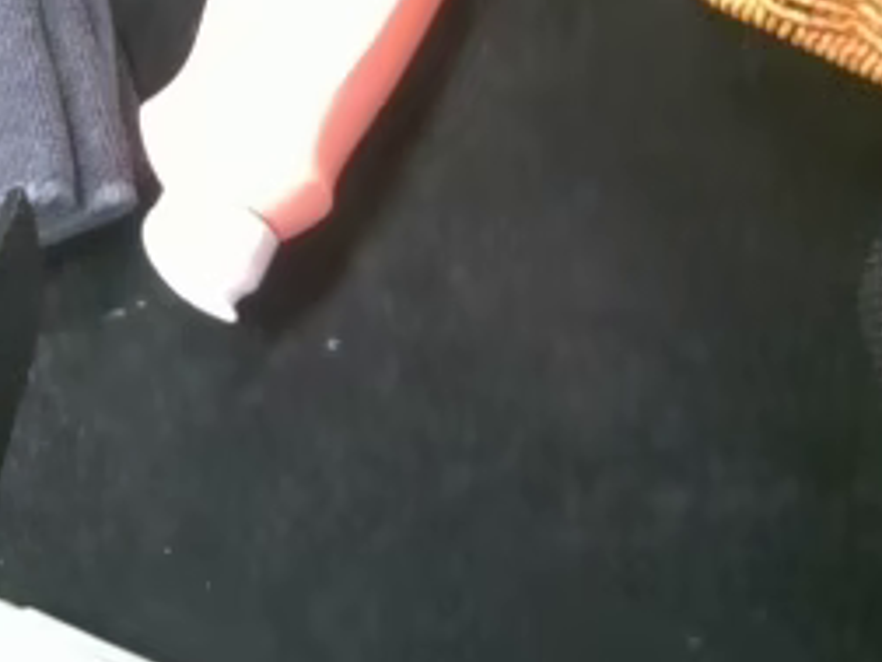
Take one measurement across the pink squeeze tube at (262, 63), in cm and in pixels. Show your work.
Physical size ≈ 4.6 cm
Opposite edges: (200, 32), (369, 118)
Apparent size = √((369 − 200)² + (118 − 32)²) = 190 px
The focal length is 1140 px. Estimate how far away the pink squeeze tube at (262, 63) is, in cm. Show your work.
Distance from the camera = focal length × physical size / apparent size = 1140 × 4.6 / 190 = 27.6 cm
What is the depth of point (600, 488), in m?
0.227
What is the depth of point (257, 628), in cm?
23.3
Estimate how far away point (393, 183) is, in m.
0.267
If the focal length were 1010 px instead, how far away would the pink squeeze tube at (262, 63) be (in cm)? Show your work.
Distance from the camera = focal length × physical size / apparent size = 1010 × 4.6 / 190 = 24.5 cm
